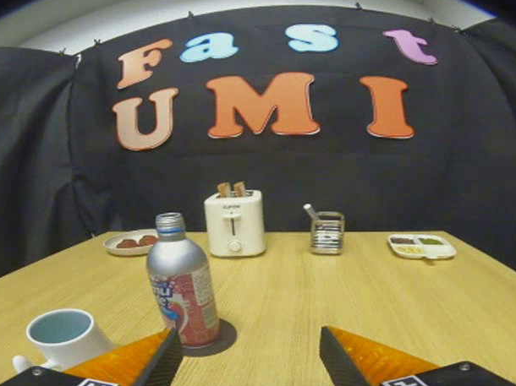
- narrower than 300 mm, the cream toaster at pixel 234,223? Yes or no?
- Yes.
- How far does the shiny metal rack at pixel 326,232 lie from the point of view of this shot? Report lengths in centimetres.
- 63.1 cm.
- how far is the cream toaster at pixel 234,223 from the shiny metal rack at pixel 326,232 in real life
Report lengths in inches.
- 8.7 in.
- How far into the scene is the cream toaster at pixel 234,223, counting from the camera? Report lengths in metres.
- 0.608 m.
